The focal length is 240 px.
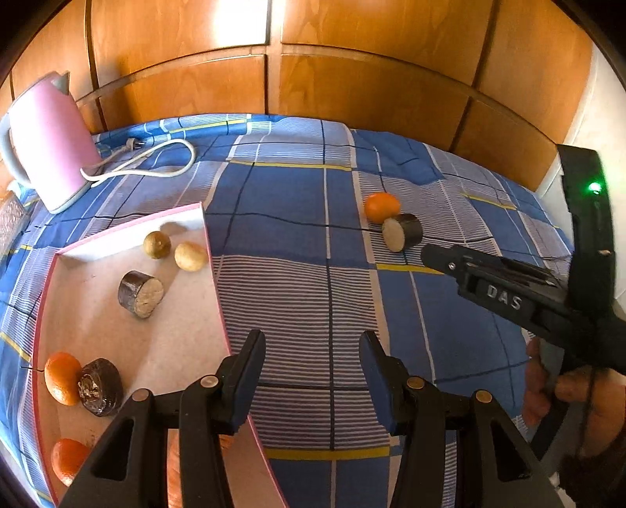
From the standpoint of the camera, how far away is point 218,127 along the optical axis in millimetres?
355

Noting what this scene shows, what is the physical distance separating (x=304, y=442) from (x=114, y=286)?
0.201 metres

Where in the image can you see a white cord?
(157, 160)

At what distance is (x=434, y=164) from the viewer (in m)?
0.340

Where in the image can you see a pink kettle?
(51, 145)

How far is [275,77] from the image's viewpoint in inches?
12.08

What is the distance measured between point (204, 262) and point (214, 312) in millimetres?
43

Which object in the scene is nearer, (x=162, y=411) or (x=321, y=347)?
(x=162, y=411)

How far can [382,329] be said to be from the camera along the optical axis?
6.89 inches

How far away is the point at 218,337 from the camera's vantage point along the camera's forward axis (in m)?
0.155

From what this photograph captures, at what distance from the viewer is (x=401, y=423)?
0.061 meters

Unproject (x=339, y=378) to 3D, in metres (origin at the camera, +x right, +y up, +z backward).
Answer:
(0.019, -0.071, -0.149)

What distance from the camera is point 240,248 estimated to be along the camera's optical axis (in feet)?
0.677

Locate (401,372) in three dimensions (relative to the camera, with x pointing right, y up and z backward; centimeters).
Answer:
(3.4, -3.9, -8.1)

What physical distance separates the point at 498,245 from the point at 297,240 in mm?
272

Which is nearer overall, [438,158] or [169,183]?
[169,183]

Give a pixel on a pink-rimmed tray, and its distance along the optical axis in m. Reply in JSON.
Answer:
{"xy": [186, 319], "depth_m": 0.159}

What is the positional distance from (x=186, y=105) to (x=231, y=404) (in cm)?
48.0

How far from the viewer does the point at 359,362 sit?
0.157 metres
